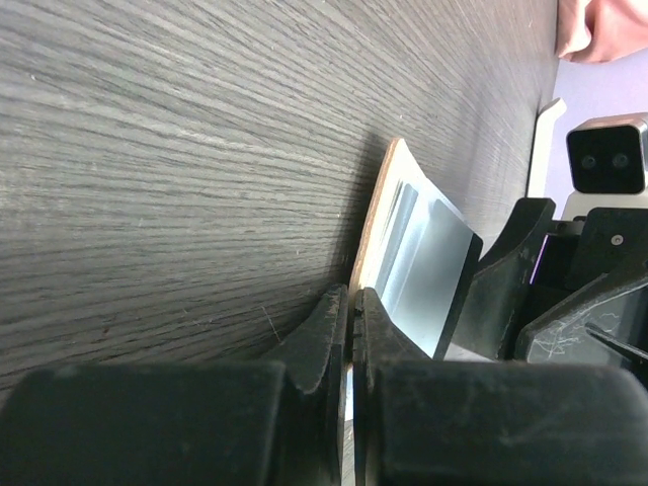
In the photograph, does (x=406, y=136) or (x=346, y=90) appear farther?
(x=406, y=136)

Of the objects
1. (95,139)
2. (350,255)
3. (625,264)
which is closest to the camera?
(95,139)

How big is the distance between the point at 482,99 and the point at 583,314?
176 millimetres

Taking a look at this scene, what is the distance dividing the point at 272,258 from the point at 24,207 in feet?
0.20

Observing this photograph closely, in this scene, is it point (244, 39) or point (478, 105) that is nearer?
point (244, 39)

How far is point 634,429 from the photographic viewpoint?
3.0 cm

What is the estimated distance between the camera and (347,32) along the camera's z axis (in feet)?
0.43

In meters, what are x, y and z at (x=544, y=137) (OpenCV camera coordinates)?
(0.280, -0.134, 0.536)

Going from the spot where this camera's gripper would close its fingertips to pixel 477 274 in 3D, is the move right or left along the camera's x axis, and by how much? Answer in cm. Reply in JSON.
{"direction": "right", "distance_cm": 7.0}

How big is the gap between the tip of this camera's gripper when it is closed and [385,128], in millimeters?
66

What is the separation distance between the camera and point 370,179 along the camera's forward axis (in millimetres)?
162

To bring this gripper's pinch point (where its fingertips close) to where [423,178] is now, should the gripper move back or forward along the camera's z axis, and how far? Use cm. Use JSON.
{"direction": "forward", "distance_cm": 2.2}

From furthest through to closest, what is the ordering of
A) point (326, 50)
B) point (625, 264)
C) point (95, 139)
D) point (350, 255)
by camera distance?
point (625, 264) → point (350, 255) → point (326, 50) → point (95, 139)

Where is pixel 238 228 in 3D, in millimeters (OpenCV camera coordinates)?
(-20, -3, 105)

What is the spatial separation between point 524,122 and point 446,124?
0.30 m

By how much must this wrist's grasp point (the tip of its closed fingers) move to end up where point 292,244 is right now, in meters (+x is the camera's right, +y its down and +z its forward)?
(-0.017, -0.018, -0.023)

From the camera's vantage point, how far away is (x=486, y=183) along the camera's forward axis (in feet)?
1.15

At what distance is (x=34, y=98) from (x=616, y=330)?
207mm

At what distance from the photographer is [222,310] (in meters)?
0.11

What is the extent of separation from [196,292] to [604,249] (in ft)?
0.68

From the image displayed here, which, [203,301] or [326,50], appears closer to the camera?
[203,301]

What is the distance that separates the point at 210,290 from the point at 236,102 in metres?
0.04

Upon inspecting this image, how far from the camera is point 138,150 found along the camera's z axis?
3.11 inches

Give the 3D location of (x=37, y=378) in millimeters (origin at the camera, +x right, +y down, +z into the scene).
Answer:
(-23, 11, 36)

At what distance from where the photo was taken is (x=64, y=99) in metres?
0.07

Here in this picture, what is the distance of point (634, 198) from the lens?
237mm

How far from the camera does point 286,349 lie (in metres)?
0.09
